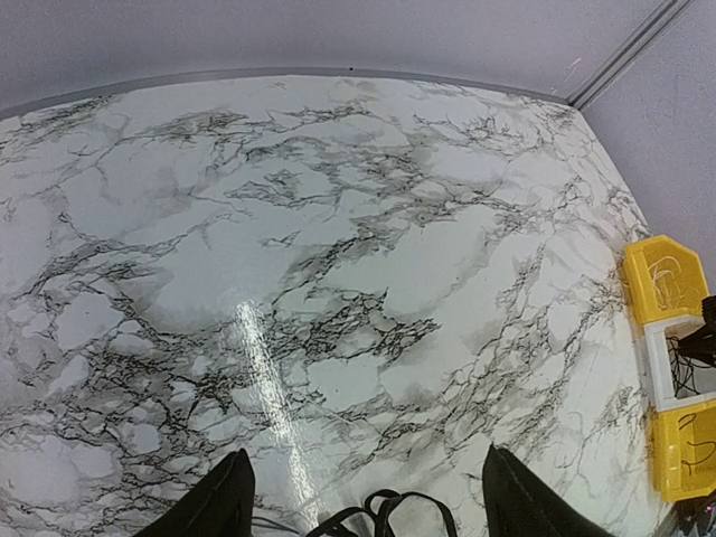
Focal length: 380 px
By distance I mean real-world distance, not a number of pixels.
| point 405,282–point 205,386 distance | 189 mm |
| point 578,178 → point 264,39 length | 500 mm |
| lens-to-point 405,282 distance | 335 mm |
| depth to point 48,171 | 254 mm |
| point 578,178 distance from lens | 528 mm |
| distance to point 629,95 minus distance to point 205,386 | 338 mm |
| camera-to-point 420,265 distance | 348 mm |
